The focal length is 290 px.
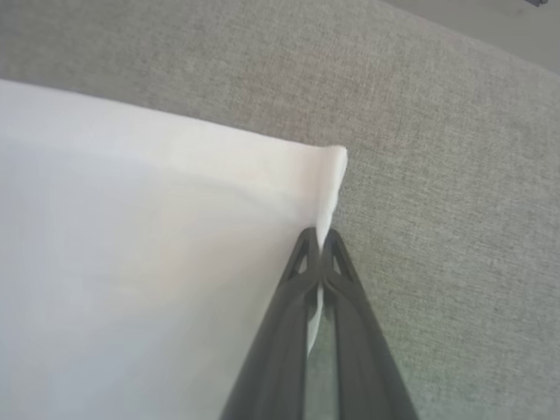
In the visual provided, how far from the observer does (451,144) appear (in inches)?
3.89

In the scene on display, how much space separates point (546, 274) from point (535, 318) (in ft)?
0.056

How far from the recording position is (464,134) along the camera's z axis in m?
0.099

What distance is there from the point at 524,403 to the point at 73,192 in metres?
0.176

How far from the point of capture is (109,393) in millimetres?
94

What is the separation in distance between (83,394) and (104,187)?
0.066 meters

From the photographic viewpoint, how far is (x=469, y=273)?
96 mm

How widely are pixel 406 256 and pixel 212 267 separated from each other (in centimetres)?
6.6

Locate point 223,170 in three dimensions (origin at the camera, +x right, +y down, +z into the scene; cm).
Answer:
(-1.9, -1.3, 9.9)

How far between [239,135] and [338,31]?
0.053 metres

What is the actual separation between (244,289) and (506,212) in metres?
0.098

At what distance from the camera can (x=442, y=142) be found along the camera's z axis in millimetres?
99

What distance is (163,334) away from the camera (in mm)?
96

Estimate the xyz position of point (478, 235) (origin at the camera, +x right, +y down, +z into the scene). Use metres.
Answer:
(0.072, 0.009, 0.096)

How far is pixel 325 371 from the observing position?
0.095 meters

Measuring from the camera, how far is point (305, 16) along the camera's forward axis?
104 mm

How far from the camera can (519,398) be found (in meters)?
0.096

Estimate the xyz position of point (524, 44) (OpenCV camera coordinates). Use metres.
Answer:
(0.386, -0.263, 0.404)
